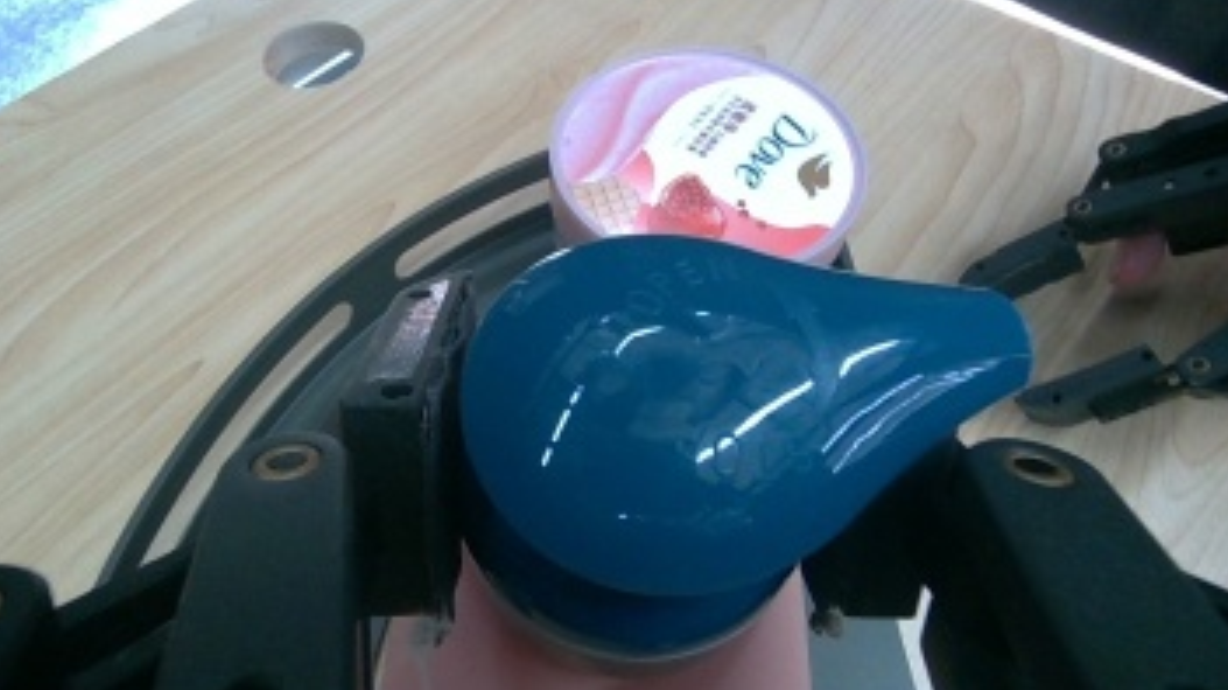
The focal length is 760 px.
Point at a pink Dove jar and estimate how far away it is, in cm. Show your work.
Location: (701, 145)
Edge pixels: (554, 140), (861, 165)
Size in the image = √((861 - 554)² + (165 - 140)²) = 308 px
True size ≈ 9.3 cm
Distance = focal length · true size / size in the image = 760 · 9.3 / 308 = 22.9 cm
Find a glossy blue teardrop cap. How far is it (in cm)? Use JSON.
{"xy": [711, 387], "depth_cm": 7.2}
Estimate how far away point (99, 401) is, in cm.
27.0
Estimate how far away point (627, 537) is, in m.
0.068
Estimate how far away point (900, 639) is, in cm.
22.0
